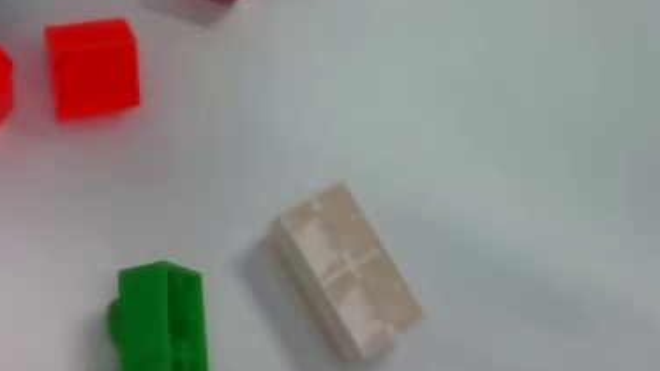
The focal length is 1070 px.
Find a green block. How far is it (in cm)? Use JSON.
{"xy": [156, 317], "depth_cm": 19.4}
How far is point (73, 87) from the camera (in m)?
0.21
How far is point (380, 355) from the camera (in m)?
0.21
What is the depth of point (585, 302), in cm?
23.1
